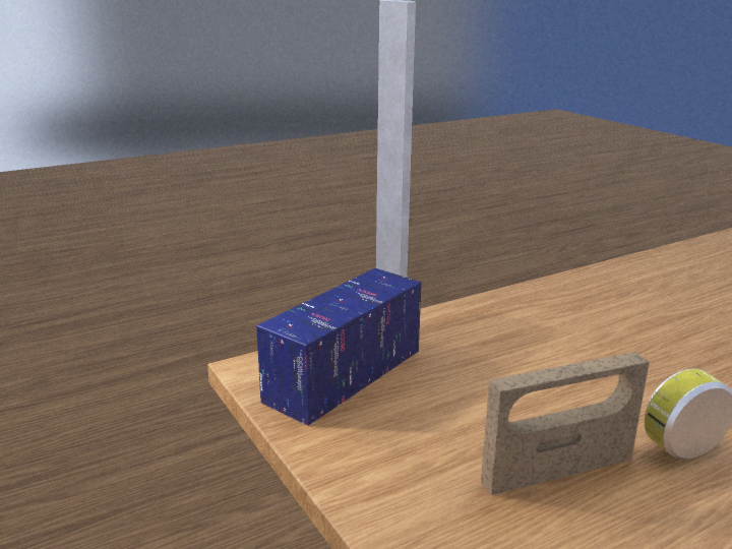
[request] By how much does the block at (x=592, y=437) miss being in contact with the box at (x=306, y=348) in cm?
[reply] 18.4
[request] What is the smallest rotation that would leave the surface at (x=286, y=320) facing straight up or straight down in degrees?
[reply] 0
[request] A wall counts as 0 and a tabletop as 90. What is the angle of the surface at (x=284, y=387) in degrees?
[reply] 0
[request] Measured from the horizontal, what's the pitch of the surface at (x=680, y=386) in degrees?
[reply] 30
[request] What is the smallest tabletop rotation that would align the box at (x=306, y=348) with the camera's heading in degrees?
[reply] 38
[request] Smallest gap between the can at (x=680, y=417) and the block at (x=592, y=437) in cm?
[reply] 1.5
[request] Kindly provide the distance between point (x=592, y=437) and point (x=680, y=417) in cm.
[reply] 8.4
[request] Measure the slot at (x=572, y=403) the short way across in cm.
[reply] 4.2
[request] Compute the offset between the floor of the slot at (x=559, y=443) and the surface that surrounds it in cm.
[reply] 0.4
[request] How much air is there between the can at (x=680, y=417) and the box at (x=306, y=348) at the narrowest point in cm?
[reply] 28.2
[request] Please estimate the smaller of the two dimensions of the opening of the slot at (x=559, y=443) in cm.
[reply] 1.1
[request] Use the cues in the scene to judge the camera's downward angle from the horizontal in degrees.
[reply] 23
